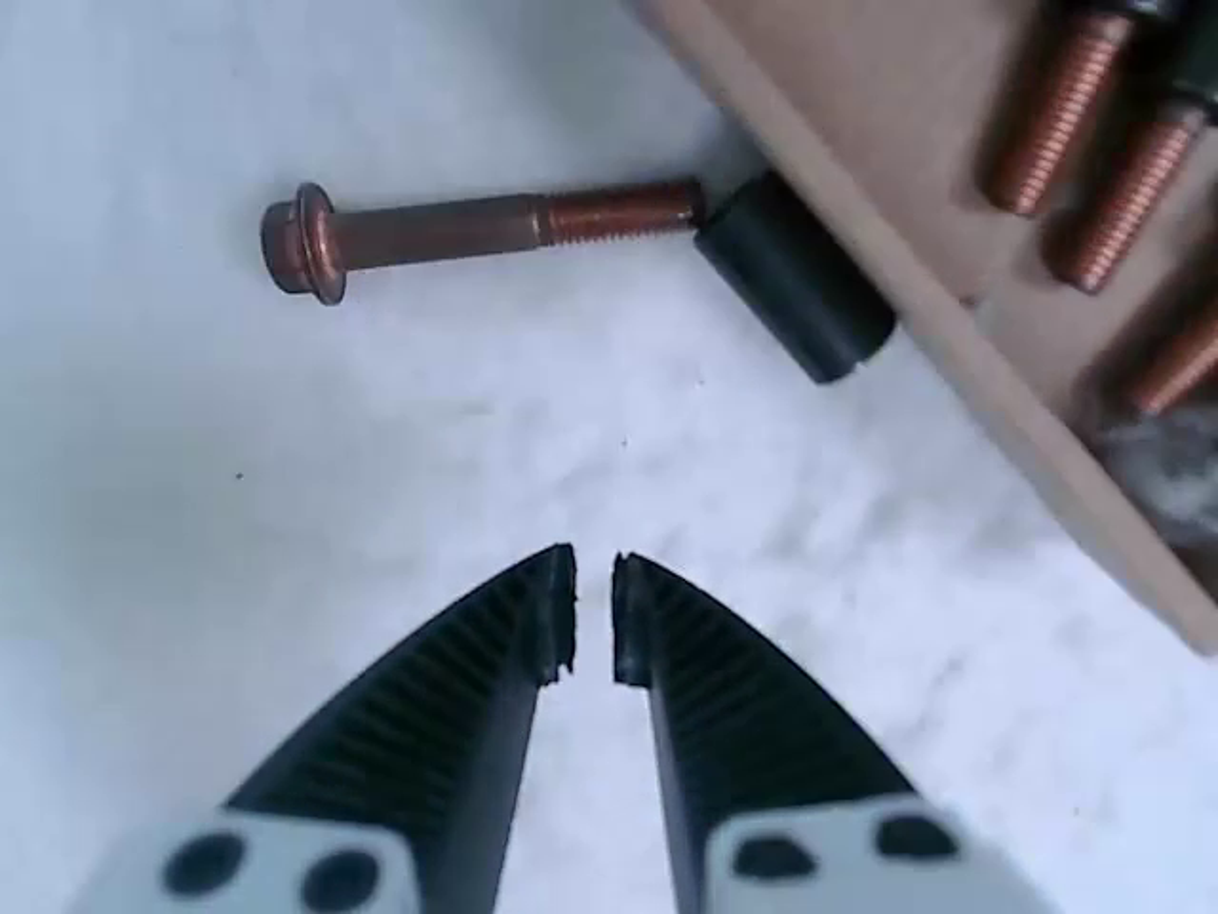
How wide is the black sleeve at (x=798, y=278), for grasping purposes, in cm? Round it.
The black sleeve at (x=798, y=278): about 2 cm.
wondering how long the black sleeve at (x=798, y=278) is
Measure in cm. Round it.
That's around 4 cm.
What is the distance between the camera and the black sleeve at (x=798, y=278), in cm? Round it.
Maybe 14 cm.
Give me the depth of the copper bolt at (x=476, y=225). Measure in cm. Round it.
Looks like 15 cm.
